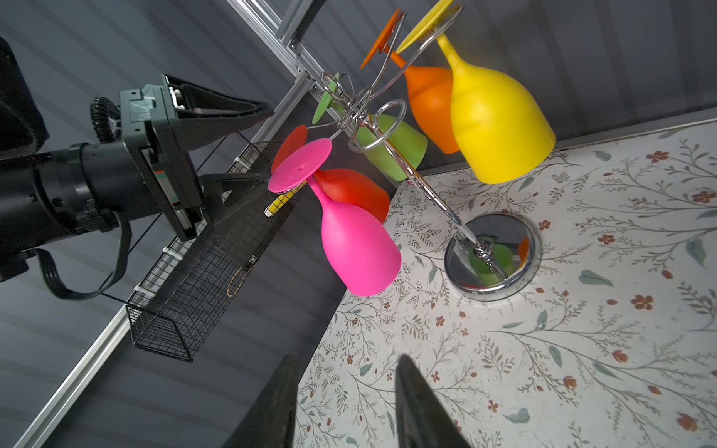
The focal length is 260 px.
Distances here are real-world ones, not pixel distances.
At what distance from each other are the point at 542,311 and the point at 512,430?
5.41 inches

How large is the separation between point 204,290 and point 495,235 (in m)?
0.56

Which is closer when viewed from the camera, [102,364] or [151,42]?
[102,364]

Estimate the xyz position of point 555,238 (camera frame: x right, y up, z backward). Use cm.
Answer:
(28.3, -1.9, -39.0)

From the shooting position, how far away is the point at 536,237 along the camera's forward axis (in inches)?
15.88

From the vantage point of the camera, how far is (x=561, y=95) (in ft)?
1.44

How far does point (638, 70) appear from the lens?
1.215ft

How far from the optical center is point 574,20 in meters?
0.36

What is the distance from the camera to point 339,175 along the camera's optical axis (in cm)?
37.7

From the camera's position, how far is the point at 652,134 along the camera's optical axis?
37.8 cm

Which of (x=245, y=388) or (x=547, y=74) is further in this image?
(x=245, y=388)

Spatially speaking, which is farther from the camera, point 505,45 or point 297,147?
point 505,45

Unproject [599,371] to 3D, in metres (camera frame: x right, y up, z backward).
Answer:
(0.251, -0.144, -0.286)

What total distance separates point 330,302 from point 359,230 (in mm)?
460

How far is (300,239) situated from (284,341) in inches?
9.33

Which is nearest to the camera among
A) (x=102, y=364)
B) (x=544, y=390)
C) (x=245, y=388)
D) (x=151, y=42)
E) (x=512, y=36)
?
(x=544, y=390)

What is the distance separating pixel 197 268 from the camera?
0.51 m

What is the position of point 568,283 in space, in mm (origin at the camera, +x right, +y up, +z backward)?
(268, -72, -349)

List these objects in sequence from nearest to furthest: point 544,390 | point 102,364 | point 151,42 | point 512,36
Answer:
point 544,390, point 512,36, point 102,364, point 151,42

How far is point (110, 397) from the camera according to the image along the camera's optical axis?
44.7cm

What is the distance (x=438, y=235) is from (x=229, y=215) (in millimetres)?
427

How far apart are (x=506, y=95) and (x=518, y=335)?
0.28 metres

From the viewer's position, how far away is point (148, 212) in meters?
0.19
